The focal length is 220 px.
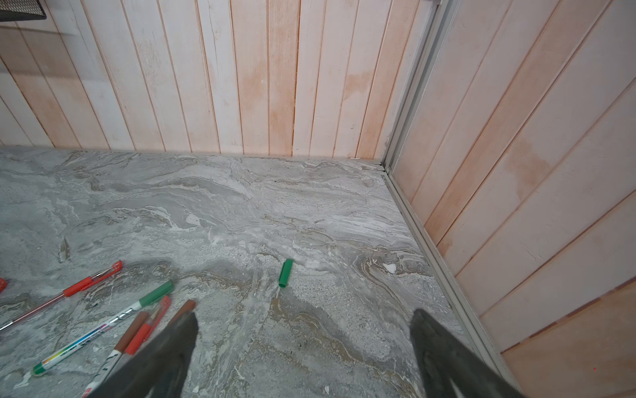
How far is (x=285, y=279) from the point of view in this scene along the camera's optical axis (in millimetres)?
338

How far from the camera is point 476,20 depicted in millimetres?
376

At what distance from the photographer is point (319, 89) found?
1.743 feet

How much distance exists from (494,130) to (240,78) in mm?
504

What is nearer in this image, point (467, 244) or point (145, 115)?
point (467, 244)

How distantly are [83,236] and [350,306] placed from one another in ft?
1.492

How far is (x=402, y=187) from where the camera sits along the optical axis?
579 millimetres

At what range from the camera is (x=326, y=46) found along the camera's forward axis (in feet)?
1.591

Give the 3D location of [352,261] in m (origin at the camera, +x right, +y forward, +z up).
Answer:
(0.081, 0.377, -0.103)

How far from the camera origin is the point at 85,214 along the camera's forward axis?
16.31 inches

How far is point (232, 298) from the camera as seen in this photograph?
319 mm

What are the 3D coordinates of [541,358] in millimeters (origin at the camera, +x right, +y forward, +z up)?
(288, 269, -183)

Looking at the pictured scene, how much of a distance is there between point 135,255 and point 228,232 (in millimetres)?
144

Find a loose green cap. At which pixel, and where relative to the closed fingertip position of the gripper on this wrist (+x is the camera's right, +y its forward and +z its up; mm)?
(286, 273), offset (-31, 249, -60)

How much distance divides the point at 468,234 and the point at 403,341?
209mm

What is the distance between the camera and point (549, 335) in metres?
0.264

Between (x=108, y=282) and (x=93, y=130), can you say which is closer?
(x=108, y=282)

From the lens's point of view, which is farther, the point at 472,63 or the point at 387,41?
the point at 387,41
